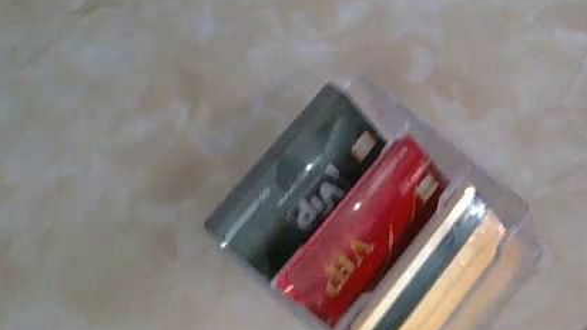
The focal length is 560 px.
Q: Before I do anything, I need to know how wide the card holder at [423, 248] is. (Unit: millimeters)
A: 134
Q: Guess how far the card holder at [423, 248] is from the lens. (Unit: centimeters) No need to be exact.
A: 24
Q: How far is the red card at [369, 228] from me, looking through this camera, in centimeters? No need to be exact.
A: 25
